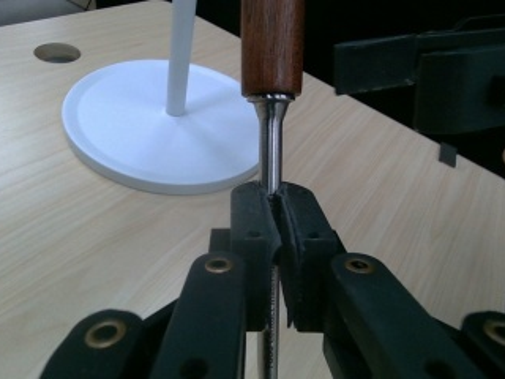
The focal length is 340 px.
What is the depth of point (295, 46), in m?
0.087
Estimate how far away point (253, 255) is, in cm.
7.2
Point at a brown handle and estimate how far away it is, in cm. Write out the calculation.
Location: (272, 18)
Opposite edges: (242, 48), (302, 48)
Size in the image = 302 - 242 = 60 px
True size ≈ 1.5 cm
Depth = focal length × true size / size in the image = 340 × 1.5 / 60 = 8.5 cm
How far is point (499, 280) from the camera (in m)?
0.291
